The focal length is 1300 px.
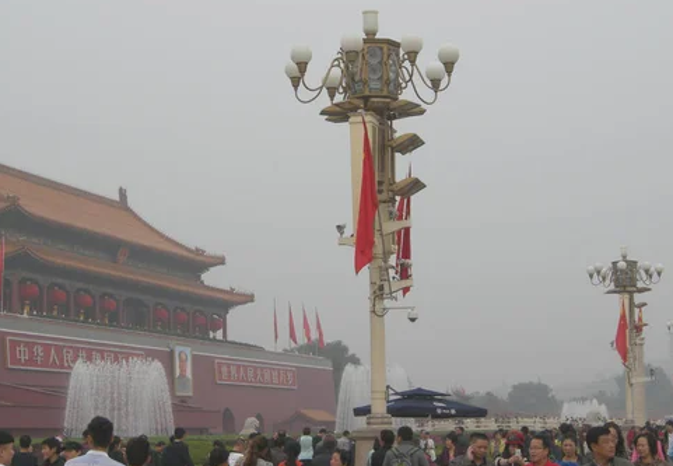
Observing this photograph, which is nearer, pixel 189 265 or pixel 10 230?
pixel 10 230

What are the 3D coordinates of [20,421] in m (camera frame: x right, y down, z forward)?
(-7.24, 4.33, 29.72)

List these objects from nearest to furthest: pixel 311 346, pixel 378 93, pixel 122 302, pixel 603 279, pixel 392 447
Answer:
pixel 392 447 < pixel 378 93 < pixel 603 279 < pixel 122 302 < pixel 311 346

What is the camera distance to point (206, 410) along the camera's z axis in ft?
125

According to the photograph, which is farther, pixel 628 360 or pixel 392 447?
pixel 628 360

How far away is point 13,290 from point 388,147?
65.7 ft

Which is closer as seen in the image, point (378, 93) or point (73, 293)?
point (378, 93)

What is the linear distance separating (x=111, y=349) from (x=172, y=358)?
347 centimetres

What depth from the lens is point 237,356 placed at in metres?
43.0

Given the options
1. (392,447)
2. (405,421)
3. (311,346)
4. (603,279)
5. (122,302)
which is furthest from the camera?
(311,346)

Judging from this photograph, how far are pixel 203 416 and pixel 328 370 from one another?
1302cm

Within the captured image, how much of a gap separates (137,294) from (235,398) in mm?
4781

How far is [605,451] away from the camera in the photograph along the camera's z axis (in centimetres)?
638

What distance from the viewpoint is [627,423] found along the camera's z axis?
91.1 ft

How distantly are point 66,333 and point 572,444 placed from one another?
26.8m

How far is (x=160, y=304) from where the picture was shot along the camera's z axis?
4215cm

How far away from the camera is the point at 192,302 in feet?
145

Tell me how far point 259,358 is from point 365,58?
30064mm

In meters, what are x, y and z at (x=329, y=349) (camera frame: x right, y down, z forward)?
(-0.35, 5.86, 65.74)

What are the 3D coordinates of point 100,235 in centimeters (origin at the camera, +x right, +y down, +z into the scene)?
(-712, 8, 3918)

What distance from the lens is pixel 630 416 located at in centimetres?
2853

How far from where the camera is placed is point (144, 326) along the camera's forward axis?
41.3 meters

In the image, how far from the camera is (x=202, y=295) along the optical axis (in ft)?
145
